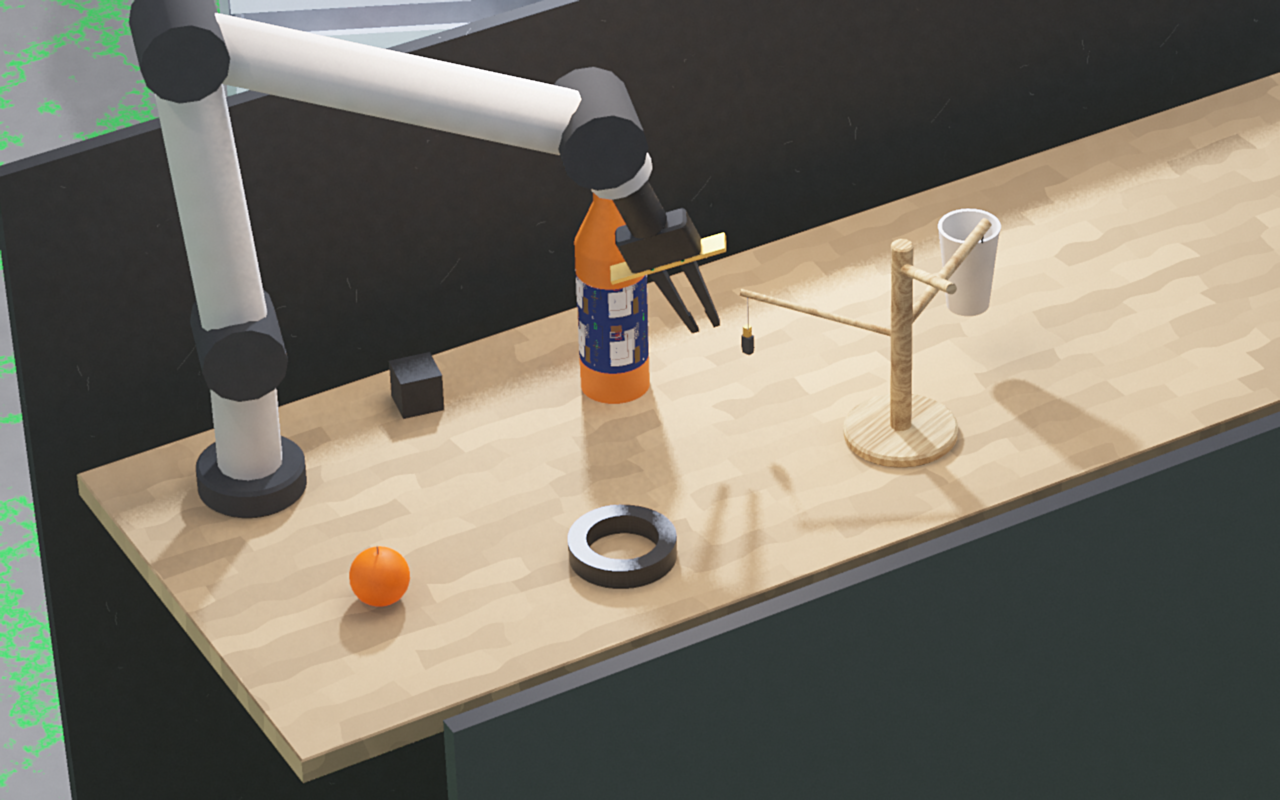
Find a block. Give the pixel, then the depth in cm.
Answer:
(416,385), 488.9 cm

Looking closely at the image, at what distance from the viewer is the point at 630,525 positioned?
4725mm

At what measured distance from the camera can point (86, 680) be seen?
5.141 metres

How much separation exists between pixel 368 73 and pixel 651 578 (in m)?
0.599

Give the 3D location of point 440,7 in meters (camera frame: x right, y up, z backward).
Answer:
(-0.283, 0.556, -6.439)

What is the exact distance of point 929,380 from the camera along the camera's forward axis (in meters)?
4.942

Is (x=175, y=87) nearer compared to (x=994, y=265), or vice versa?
(x=175, y=87)

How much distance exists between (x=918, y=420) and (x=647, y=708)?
2.808 feet

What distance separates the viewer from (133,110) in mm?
7015

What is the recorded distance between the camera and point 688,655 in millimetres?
4086

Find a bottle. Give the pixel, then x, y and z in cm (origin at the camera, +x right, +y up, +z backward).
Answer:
(609, 313), at (-3.3, 9.2, -485.2)

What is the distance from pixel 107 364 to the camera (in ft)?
16.167

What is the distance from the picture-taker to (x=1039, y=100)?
542.1 centimetres

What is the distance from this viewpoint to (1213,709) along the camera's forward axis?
4.494 meters

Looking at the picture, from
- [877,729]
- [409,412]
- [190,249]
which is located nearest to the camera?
[877,729]

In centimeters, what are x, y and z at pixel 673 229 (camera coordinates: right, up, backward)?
(3.5, 17.6, -469.6)

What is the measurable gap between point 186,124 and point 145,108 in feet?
8.329

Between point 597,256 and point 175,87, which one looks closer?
point 175,87

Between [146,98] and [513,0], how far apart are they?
846mm
